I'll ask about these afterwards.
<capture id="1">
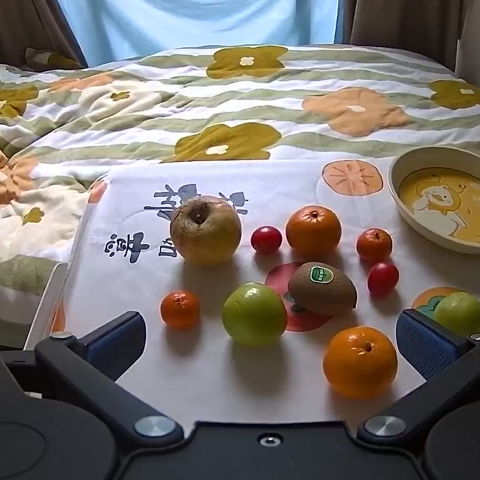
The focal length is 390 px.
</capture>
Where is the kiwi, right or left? Right.
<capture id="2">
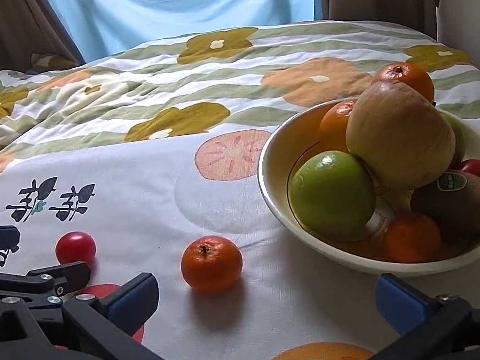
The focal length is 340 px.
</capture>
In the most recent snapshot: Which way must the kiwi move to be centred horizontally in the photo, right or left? Left.
